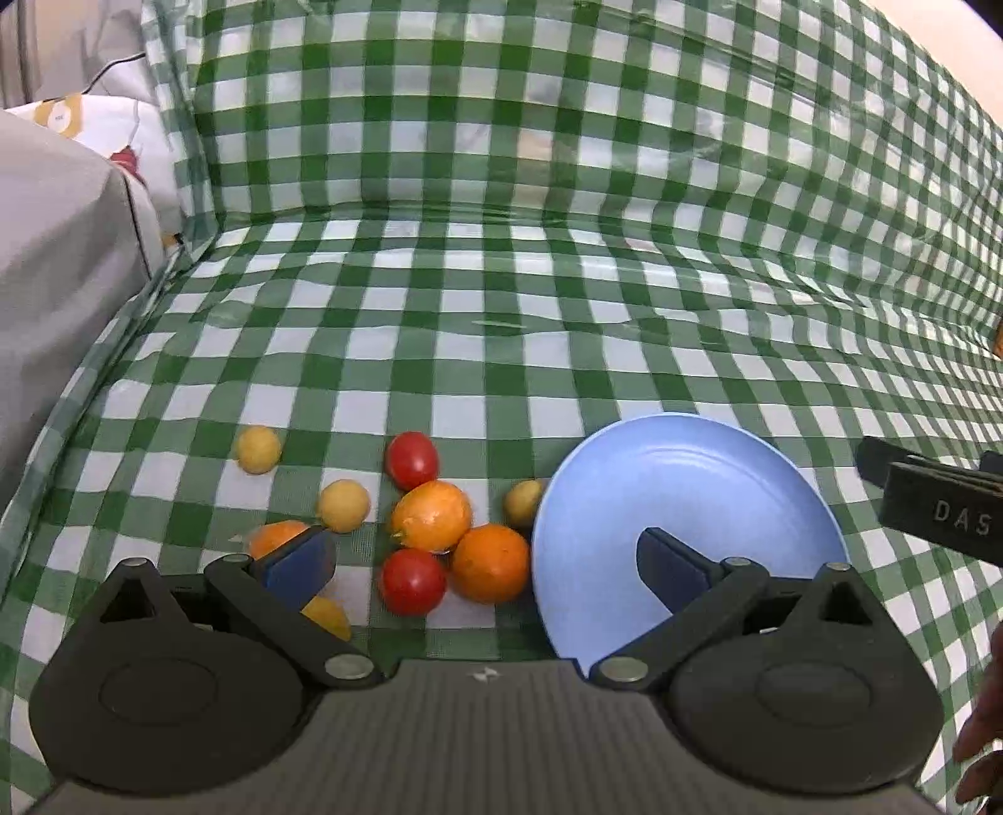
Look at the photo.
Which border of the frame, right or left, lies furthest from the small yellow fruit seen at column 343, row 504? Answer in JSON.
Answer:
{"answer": "right"}
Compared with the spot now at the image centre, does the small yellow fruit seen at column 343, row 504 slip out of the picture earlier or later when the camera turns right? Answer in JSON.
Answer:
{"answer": "earlier"}
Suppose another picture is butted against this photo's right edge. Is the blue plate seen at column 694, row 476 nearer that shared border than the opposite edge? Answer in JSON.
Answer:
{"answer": "yes"}
